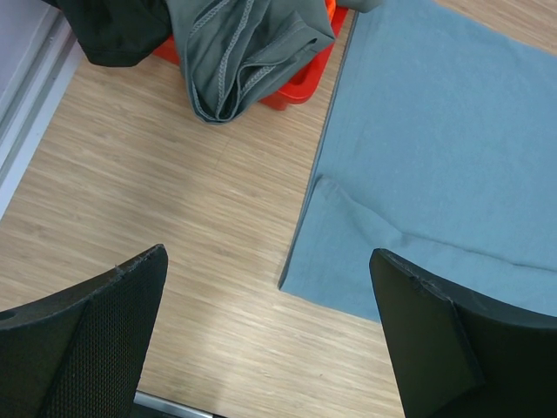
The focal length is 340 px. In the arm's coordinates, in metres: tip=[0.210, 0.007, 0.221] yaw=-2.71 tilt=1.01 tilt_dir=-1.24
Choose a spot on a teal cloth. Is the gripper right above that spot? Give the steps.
Teal cloth: at (436, 165)
Spot straight below the gripper: (242, 253)
Offset right in the image: about 0.229 m
Offset up in the image: about 0.102 m
Image right, in the arm's axes = (cos(yaw), sin(yaw)) = (cos(-2.71), sin(-2.71)) = (-0.908, -0.418)
Image up, in the arm's axes = (-sin(yaw), cos(yaw)) = (0.418, -0.908)
Move = offset right * image right + offset up * image up = 0.229 * (-0.908, -0.418) + 0.102 * (0.418, -0.908) = (-0.165, -0.188) m
New position = tip + move = (0.210, 0.007) + (-0.165, -0.188) = (0.045, -0.181) m
Distance to move = sqrt((-0.165)^2 + (-0.188)^2) = 0.250 m
Lined up (within 0.02 m)? 0.250 >= 0.02, so no
